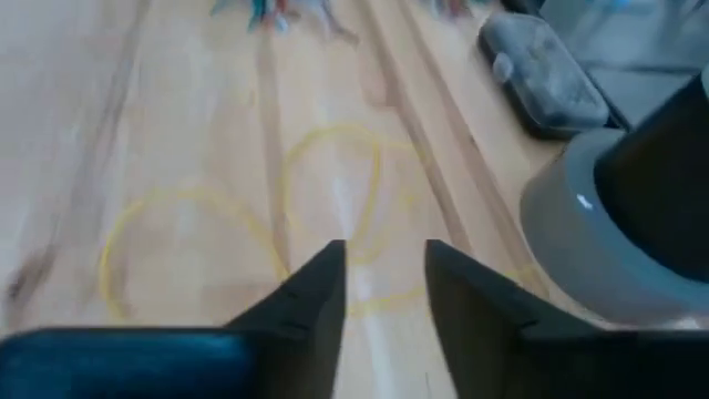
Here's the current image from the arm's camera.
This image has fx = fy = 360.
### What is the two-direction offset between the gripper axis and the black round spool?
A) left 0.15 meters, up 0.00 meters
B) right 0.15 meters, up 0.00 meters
B) right 0.15 meters, up 0.00 meters

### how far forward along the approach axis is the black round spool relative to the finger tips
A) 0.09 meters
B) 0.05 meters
A) 0.09 meters

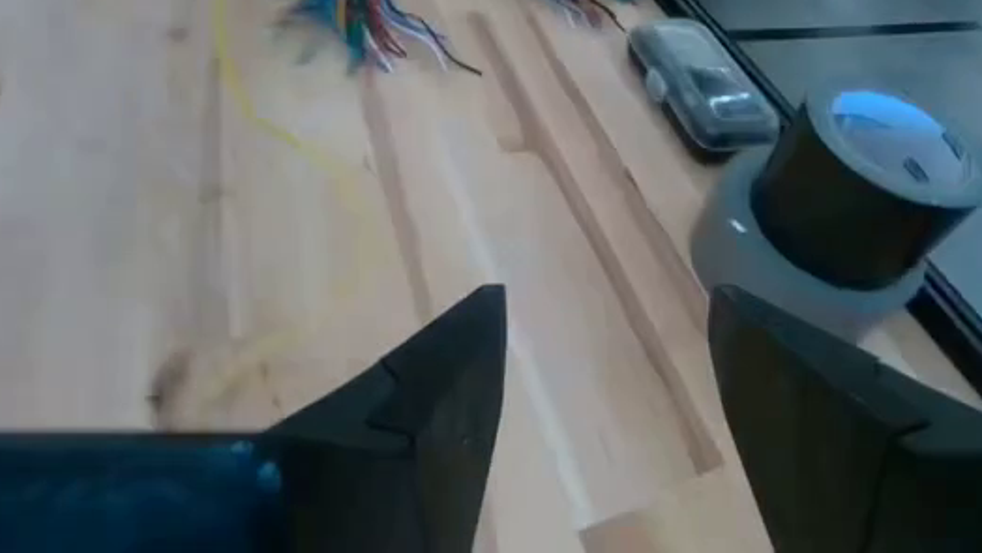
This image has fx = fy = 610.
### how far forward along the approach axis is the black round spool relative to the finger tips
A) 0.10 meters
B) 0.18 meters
B) 0.18 meters

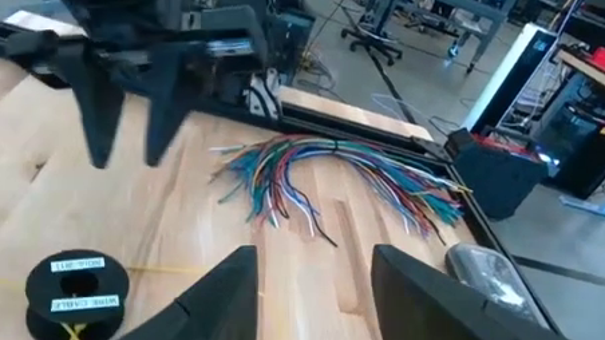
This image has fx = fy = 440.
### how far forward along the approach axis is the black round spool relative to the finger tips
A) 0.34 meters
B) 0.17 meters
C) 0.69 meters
B) 0.17 meters

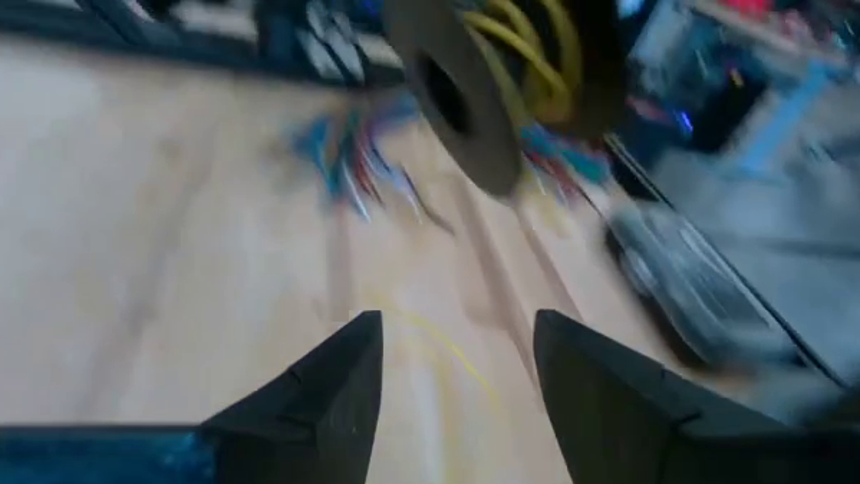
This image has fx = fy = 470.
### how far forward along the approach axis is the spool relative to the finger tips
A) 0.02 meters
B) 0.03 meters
B) 0.03 meters

